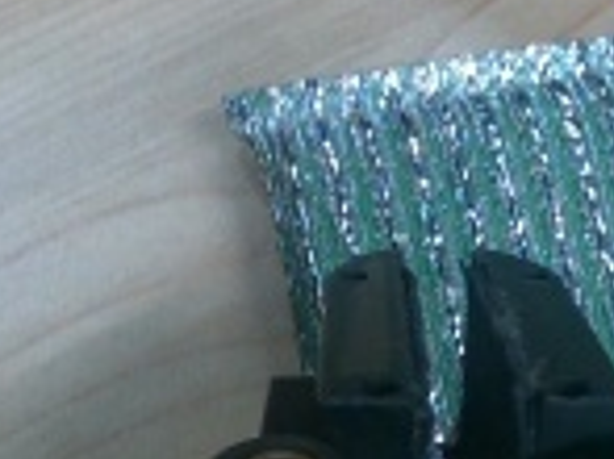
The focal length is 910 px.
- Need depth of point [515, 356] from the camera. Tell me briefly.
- Roughly 83 millimetres from the viewpoint.
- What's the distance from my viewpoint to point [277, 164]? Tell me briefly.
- Depth: 146 millimetres.
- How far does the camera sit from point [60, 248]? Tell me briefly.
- 148 millimetres from the camera.
